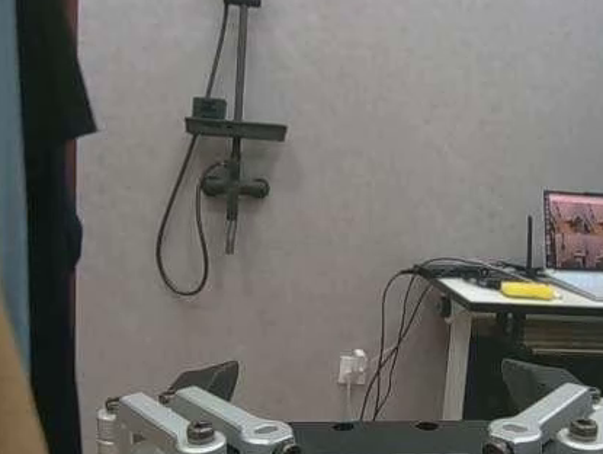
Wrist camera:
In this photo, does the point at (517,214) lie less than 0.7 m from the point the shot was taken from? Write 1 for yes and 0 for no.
0

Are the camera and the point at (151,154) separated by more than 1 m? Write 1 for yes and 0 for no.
1

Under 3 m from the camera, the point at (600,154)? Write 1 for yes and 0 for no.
1

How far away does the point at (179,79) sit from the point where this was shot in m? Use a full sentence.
From the lens, the point at (179,79) is about 1.68 m away.

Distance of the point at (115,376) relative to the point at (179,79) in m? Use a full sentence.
The estimated distance from the point at (115,376) to the point at (179,79) is 0.90 m.

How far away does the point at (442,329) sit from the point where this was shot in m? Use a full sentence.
The range from the camera to the point at (442,329) is 1.77 m.

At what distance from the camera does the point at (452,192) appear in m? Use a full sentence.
The camera is separated from the point at (452,192) by 1.76 m.

